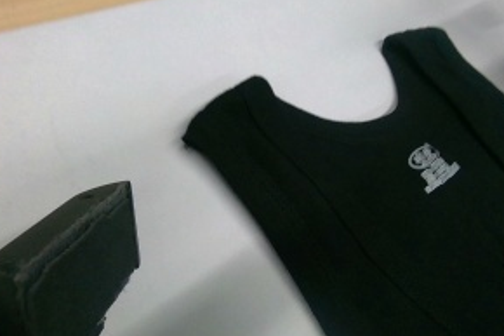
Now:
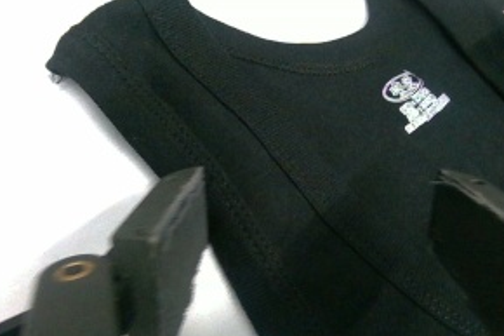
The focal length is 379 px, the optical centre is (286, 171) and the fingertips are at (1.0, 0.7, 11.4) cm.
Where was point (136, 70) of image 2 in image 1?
[240, 143]
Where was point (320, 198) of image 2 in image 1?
[366, 239]
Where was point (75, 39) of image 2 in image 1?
[201, 121]
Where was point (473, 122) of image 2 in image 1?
[477, 186]
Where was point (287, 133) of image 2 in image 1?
[342, 191]
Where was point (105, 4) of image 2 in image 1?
[219, 96]
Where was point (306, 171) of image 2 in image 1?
[356, 219]
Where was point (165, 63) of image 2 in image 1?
[258, 138]
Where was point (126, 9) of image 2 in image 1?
[233, 99]
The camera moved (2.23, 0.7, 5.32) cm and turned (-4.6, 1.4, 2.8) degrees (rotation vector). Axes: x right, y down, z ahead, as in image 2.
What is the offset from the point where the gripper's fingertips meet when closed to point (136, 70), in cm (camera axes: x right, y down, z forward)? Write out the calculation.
Match in image 1: (240, 143)
Lens distortion: small
Corrected for the turn = (240, 143) rotated by (4.6, -1.4, -2.8) degrees = (228, 115)
Shift in x = 228 − 136 = 92 px
Pixels from centre = 228 − 286 = -58 px
Depth = (focal length × move right − pixels from centre × move ahead) / shift = (379 × 2.23 − (-58) × 5.32) / 92 = (845.17 − (-308.56)) / 92 = 1153.73 / 92 = 12.5 cm
Right of the camera = (x − centre x) × depth / focal length = (136 − 286) × 12.5 / 379 = -4.9 cm
Down from the camera = (y − centre y) × depth / focal length = (70 − 171) × 12.5 / 379 = -3.3 cm
From the fingertips = (right, down, depth) − fingertips = (-4.9, -3.3, 12.5) − (1.0, 0.7, 11.4) = (-5.9, -4.0, 1.1) cm
Between the fingers? no
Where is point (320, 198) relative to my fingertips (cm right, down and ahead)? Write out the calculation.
Match in image 1: (366, 239)
Lens distortion: small
Corrected for the turn = (366, 239) rotated by (4.6, -1.4, -2.8) degrees = (358, 204)
Shift in x = 358 − 320 = 38 px
Pixels from centre = 358 − 286 = 72 px
Depth = (focal length × move right − pixels from centre × move ahead) / shift = (379 × 2.23 − 72 × 5.32) / 38 = (845.17 − 383.04) / 38 = 462.13 / 38 = 12.2 cm
Right of the camera = (x − centre x) × depth / focal length = (320 − 286) × 12.2 / 379 = 1.1 cm
Down from the camera = (y − centre y) × depth / focal length = (198 − 171) × 12.2 / 379 = 0.9 cm
From the fingertips = (right, down, depth) − fingertips = (1.1, 0.9, 12.2) − (1.0, 0.7, 11.4) = (0.1, 0.2, 0.8) cm
Between the fingers? maybe
